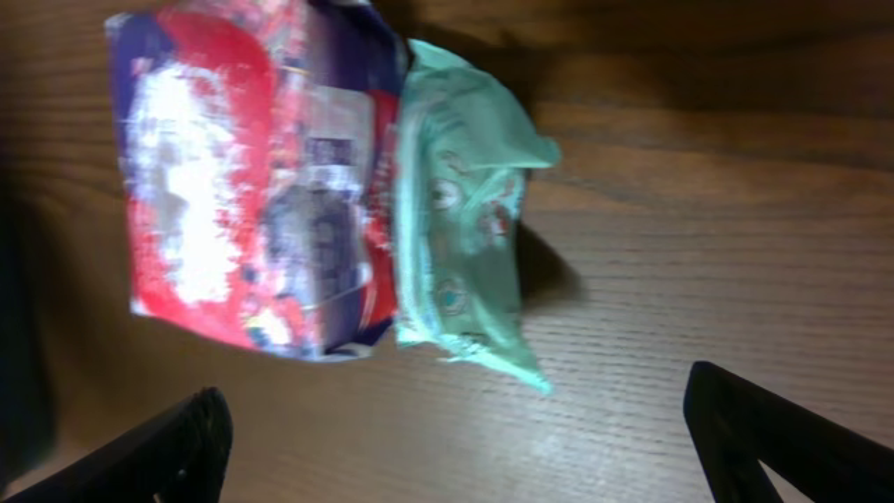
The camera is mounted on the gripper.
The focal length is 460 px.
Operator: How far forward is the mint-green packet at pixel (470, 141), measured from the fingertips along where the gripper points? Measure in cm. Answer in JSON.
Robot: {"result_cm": 6.8}
